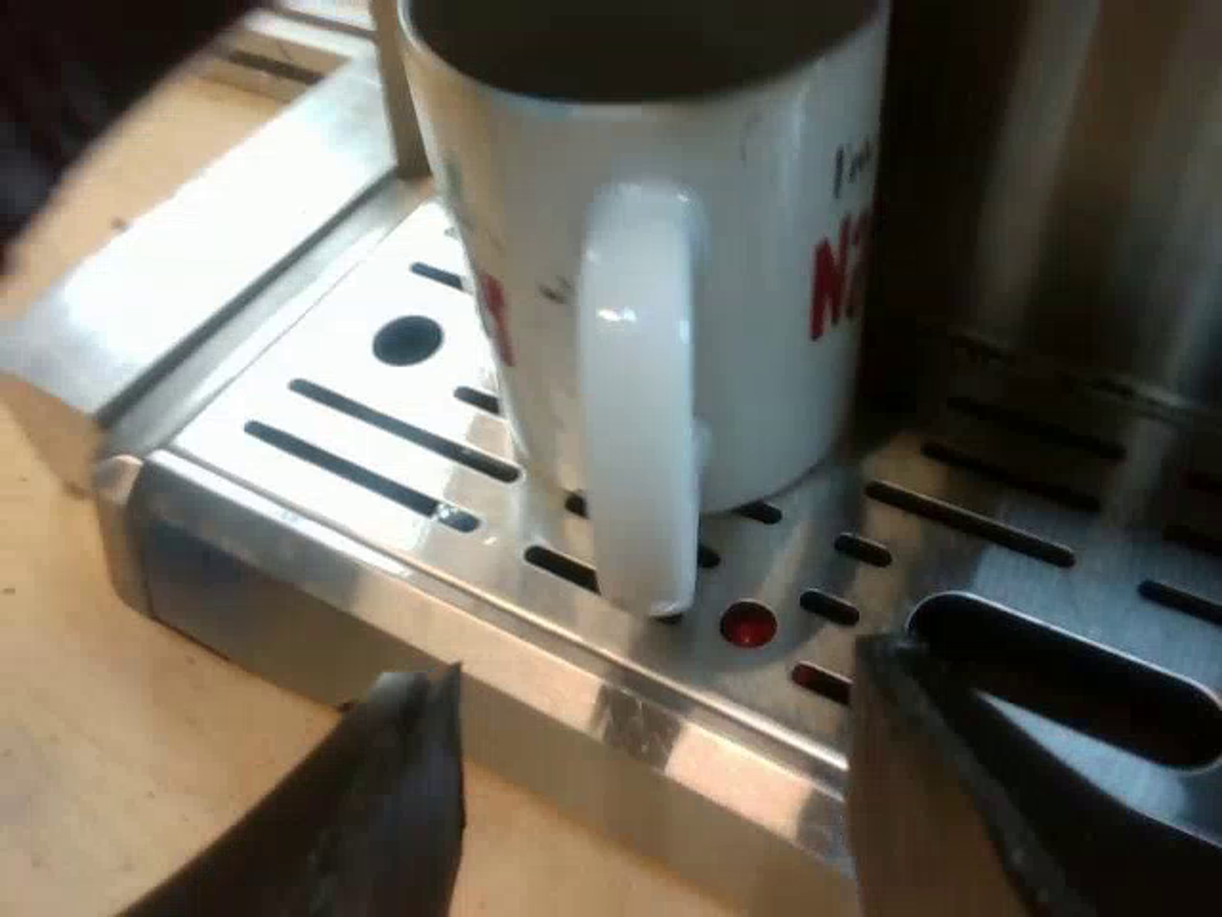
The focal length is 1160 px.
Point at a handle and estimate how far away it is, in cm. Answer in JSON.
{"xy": [642, 234], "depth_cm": 16.2}
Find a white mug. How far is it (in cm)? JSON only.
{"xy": [652, 163], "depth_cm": 16.5}
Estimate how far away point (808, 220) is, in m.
0.182
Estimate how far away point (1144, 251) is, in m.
0.222
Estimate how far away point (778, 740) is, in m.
0.199
